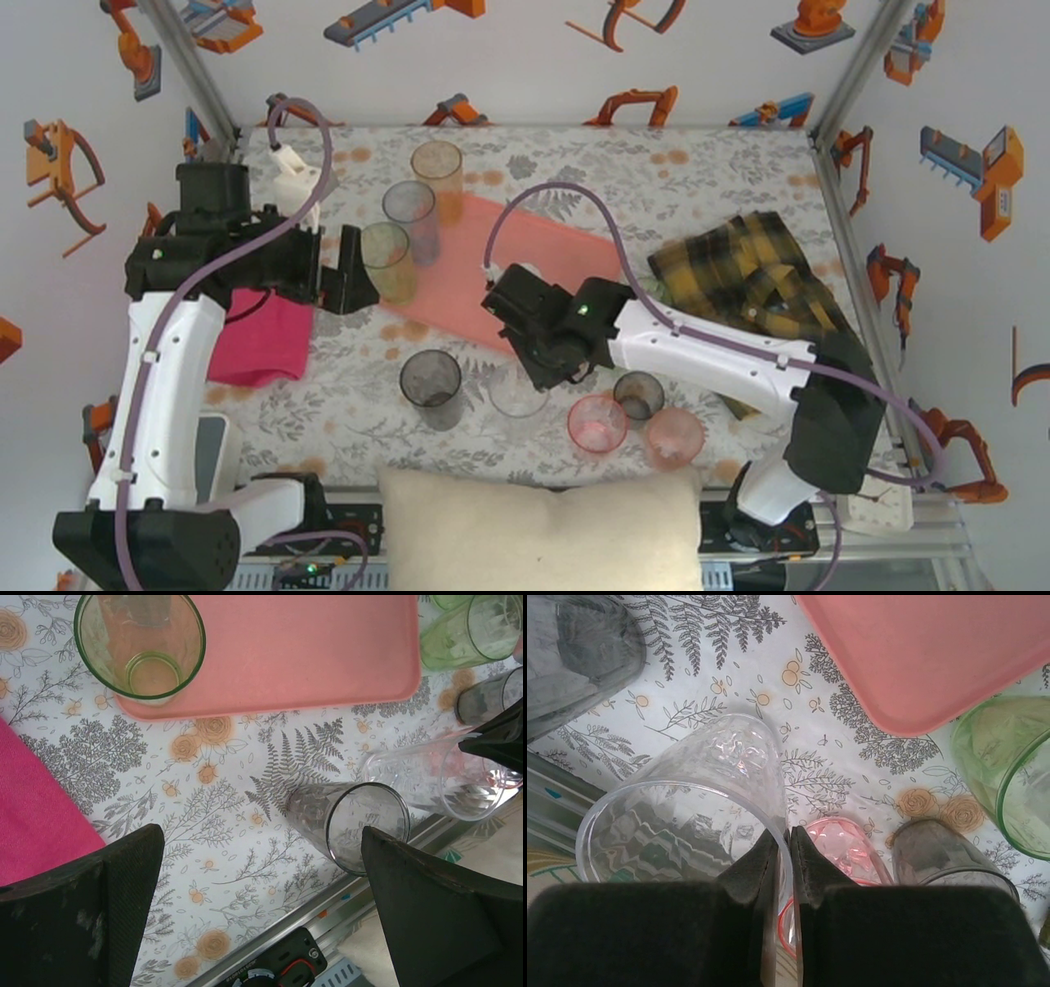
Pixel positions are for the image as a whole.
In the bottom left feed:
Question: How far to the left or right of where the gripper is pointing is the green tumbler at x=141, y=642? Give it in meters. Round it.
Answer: Left 0.12 m.

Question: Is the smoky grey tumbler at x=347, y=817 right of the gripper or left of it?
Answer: Right.

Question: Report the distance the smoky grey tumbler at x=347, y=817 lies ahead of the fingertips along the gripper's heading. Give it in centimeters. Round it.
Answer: Approx. 8 cm.

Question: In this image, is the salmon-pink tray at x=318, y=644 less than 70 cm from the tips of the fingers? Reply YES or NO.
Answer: YES.

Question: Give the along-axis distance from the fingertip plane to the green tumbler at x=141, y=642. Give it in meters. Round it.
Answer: Approx. 0.23 m.

